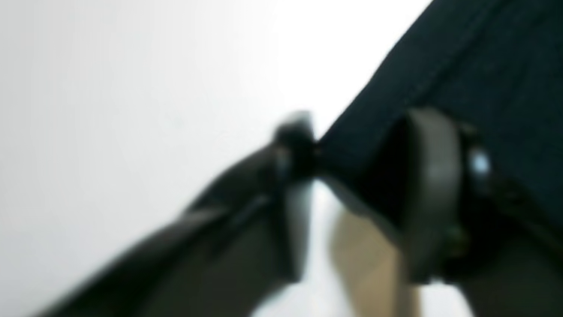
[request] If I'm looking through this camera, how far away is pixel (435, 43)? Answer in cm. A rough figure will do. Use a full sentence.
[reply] Looking through the camera, pixel (435, 43) is about 14 cm away.
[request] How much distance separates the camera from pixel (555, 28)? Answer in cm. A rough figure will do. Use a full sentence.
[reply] Pixel (555, 28) lies at roughly 14 cm from the camera.
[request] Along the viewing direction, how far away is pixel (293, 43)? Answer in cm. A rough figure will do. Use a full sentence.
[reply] The range from the camera to pixel (293, 43) is 14 cm.
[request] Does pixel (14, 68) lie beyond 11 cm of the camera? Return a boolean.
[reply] true
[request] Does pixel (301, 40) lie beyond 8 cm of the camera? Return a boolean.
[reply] true
